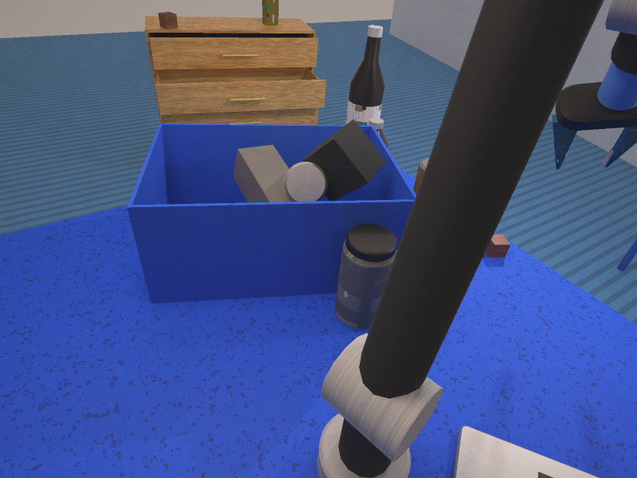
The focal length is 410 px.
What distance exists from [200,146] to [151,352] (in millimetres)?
370

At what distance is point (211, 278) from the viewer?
599mm

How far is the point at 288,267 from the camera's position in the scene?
608 mm

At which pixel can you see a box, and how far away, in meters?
(346, 160), 0.594 meters

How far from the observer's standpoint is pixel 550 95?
0.22 meters

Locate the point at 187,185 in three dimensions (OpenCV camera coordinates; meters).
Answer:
(-0.248, -0.102, 0.784)

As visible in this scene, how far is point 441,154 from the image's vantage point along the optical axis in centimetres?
25.1

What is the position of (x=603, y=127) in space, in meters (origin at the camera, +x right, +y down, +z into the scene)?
(0.346, -0.136, 0.504)

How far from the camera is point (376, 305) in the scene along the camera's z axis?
573mm

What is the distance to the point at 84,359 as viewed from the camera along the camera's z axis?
0.53m

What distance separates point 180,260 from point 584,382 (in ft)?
1.87

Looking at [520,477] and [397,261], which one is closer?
[397,261]

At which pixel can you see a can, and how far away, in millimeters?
(305,182), 618 millimeters

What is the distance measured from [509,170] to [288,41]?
176.3cm

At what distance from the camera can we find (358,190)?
33.36 inches

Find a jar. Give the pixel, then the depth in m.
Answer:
[364, 273], 0.533 m

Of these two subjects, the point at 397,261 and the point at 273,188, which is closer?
the point at 397,261

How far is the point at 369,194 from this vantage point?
790 mm

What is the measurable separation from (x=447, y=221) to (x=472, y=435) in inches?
13.19

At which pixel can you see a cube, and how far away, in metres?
(498, 246), 0.740 metres
